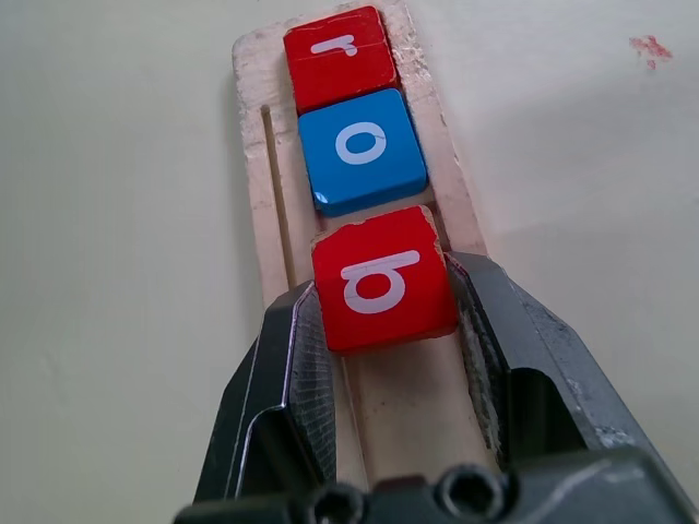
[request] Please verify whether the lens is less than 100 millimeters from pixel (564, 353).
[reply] Yep.
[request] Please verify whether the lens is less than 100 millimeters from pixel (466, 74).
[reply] Nope.
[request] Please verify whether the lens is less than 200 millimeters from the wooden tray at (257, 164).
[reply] Yep.
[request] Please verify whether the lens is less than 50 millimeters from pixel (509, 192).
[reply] Nope.
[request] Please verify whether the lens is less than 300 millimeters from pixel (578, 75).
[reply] Yep.
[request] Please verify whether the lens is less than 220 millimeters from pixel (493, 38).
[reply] Yep.
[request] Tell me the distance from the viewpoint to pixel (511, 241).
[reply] 116 millimeters.
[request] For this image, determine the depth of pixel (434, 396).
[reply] 102 millimeters.
